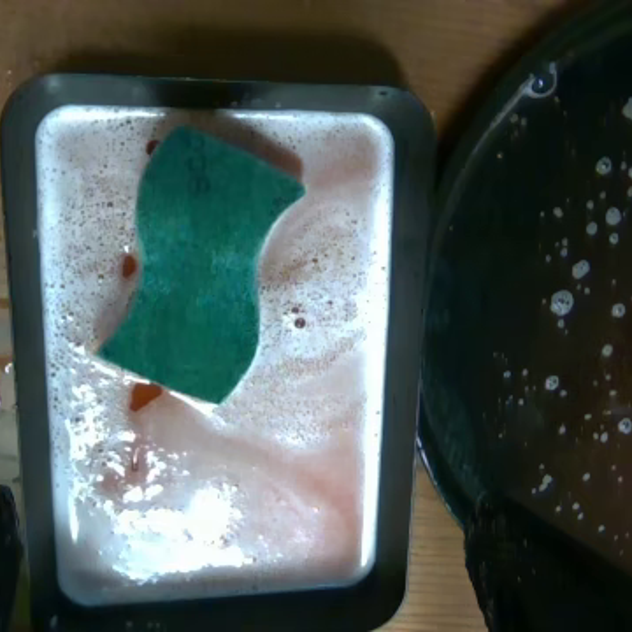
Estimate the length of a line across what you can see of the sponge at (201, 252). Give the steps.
Real size ~ 11.6 cm
Edge pixels: (161, 383), (234, 146)
Apparent size = sqrt((234 - 161)**2 + (383 - 146)**2) = 248 px
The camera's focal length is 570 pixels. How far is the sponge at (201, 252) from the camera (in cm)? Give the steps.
Distance from the camera = focal length * real size / apparent size = 570 * 11.6 / 248 = 26.7 cm
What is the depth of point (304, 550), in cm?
31.4
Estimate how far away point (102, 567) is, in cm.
30.2
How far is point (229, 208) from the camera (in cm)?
26.6
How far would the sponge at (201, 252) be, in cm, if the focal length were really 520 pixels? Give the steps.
Distance from the camera = focal length * real size / apparent size = 520 * 11.6 / 248 = 24.3 cm
